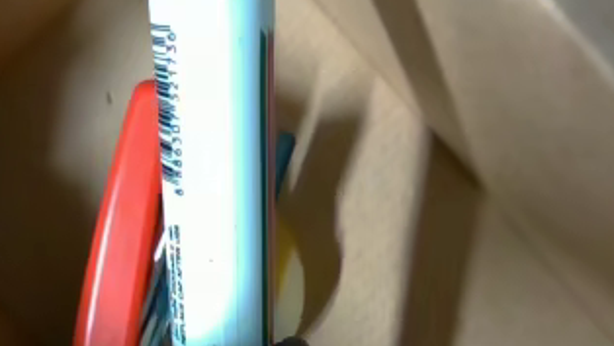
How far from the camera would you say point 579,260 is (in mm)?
165

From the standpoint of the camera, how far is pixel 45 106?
0.178 m

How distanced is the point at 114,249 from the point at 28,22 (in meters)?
0.074

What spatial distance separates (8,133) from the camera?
178mm

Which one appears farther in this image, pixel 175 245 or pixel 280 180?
pixel 280 180

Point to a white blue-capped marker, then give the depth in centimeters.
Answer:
(214, 151), 7.5 centimeters

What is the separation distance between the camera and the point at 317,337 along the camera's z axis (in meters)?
0.187

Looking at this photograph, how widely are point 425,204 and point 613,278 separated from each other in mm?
50

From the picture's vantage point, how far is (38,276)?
18.1cm

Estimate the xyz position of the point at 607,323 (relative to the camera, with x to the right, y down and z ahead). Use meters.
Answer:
(0.081, 0.041, 0.187)

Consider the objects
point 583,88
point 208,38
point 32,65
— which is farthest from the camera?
point 32,65

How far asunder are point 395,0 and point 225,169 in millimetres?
72

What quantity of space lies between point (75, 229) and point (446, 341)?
112 mm

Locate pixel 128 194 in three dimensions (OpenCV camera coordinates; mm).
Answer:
(-39, 5, 134)

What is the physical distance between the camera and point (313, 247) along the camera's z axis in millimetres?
185

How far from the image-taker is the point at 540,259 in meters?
0.188

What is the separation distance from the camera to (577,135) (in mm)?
115

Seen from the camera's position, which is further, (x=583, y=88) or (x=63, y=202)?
(x=63, y=202)
